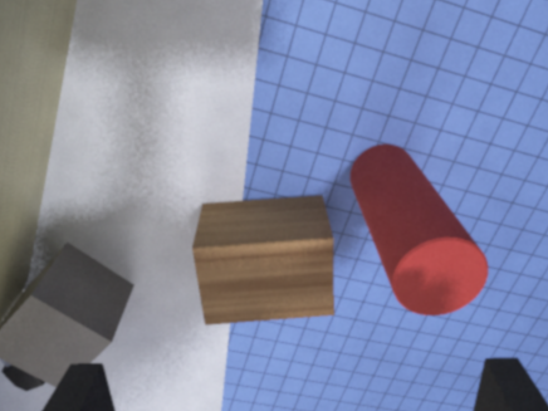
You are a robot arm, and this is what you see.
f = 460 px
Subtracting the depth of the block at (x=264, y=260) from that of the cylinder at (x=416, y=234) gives -1.7 in.
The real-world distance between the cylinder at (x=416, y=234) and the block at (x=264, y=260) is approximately 2.5 in.
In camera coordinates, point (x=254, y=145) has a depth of 7.7 in.
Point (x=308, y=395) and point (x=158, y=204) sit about 5.7 in from each other.
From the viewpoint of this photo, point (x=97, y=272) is 8.5 in away.
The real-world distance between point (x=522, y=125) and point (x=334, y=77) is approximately 3.3 in.
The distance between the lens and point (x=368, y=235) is 8.6 in.
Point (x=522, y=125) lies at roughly 7.6 in from the camera.
